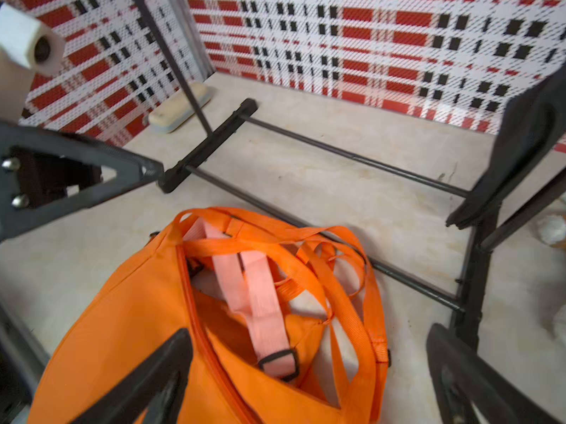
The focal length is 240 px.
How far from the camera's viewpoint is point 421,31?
1.442 feet

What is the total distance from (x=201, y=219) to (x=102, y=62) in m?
0.535

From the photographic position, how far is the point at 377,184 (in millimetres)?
444

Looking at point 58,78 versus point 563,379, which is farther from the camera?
point 58,78

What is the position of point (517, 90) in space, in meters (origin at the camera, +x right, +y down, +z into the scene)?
(0.450, -0.218, 0.411)

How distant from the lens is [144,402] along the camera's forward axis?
0.078 m

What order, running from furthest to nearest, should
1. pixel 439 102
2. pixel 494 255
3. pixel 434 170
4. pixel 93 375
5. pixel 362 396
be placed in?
pixel 439 102 > pixel 434 170 > pixel 494 255 > pixel 93 375 > pixel 362 396

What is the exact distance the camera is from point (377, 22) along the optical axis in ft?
1.547

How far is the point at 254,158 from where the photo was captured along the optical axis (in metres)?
0.549

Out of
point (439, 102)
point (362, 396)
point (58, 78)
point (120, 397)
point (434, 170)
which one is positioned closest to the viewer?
point (120, 397)

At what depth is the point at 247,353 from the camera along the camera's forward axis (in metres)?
0.297

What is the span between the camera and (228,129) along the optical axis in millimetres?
605

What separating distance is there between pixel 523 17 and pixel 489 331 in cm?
45.9

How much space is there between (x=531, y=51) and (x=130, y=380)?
63.1cm

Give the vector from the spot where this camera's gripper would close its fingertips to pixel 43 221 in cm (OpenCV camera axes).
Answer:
(-16.5, -4.4, 7.5)

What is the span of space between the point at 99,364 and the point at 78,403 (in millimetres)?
29

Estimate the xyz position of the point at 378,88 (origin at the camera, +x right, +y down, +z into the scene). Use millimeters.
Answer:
(242, -290, 575)

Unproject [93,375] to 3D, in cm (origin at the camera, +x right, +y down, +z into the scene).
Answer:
(-18.3, 14.8, 25.2)

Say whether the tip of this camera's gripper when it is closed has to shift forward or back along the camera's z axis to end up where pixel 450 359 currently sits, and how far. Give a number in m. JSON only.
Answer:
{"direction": "back", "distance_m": 0.023}

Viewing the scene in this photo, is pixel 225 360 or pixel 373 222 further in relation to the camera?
pixel 373 222

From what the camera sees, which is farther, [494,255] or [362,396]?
[494,255]

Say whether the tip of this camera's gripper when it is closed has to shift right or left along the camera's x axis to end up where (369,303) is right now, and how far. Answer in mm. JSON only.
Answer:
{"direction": "right", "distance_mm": 106}

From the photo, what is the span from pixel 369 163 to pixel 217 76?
0.597 metres

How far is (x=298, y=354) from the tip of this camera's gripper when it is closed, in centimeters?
23.1

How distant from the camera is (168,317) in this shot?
0.290m

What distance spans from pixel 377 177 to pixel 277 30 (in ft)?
1.488

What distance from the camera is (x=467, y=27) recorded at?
39.4cm
